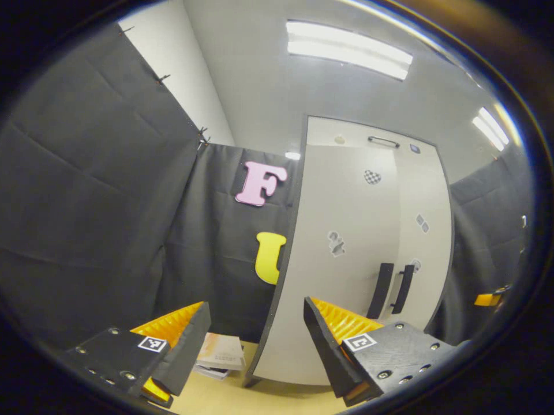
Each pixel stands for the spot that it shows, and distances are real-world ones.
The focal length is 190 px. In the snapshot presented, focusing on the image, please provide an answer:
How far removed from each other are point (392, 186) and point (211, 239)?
0.914 m

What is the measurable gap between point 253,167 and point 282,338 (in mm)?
1071

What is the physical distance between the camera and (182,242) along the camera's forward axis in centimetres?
91.8

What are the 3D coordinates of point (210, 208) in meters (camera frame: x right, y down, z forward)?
(-0.391, 0.006, 1.034)

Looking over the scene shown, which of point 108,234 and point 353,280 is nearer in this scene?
point 353,280

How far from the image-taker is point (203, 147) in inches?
46.64

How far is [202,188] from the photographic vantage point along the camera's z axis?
106.6 centimetres

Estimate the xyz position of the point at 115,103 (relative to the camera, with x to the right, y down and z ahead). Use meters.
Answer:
(-0.684, -0.539, 0.435)

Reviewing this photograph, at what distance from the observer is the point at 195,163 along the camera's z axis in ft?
3.687

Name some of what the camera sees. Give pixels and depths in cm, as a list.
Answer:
- pale shoe cabinet (372,132): 53.3 cm

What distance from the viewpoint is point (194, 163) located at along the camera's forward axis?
1.131 metres

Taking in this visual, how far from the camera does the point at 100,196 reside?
1.577 ft

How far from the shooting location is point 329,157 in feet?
1.590

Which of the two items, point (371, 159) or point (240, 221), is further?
point (240, 221)

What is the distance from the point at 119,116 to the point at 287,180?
104.0cm

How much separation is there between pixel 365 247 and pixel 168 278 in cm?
96.8

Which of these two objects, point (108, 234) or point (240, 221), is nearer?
point (108, 234)

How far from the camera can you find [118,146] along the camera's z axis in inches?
21.18
